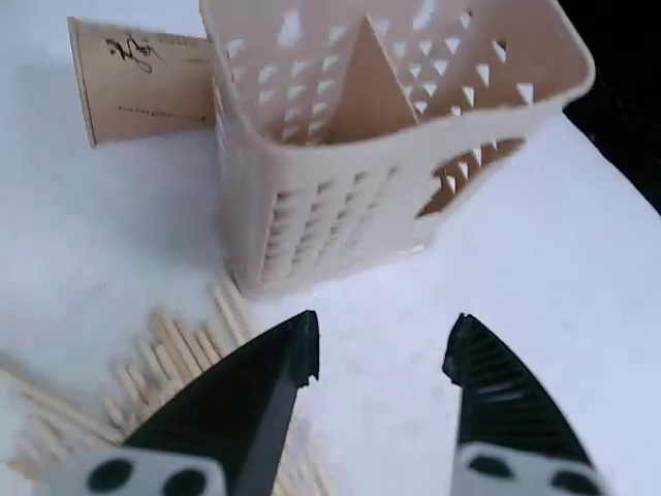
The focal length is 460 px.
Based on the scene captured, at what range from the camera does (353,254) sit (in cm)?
28.8

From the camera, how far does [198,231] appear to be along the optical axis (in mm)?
301

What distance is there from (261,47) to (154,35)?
79 millimetres

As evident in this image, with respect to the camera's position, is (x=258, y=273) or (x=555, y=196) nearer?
(x=258, y=273)

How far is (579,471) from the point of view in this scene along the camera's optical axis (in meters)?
0.08

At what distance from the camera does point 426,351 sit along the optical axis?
29.5cm

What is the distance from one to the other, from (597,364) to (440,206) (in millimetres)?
153

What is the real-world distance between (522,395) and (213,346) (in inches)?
8.14

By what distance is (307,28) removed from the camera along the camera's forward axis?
0.23 m

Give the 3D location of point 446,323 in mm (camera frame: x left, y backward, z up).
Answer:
(-69, -306, -50)

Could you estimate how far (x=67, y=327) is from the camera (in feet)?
0.85

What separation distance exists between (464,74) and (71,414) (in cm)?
28.5

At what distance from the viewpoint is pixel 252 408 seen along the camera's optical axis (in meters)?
0.09

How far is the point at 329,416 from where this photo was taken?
0.27 metres

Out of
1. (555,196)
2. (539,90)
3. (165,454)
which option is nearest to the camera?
(165,454)

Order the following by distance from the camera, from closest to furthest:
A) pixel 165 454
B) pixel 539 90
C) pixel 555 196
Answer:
pixel 165 454, pixel 539 90, pixel 555 196

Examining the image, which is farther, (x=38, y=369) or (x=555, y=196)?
(x=555, y=196)

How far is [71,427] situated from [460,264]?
0.825 ft

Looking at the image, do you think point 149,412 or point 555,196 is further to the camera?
point 555,196

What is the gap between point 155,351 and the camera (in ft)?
0.86

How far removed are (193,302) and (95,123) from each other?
12.9 cm

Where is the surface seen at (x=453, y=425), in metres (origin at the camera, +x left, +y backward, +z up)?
(-0.068, -0.280, -0.106)

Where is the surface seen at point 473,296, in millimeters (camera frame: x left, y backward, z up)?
(-90, -318, -32)
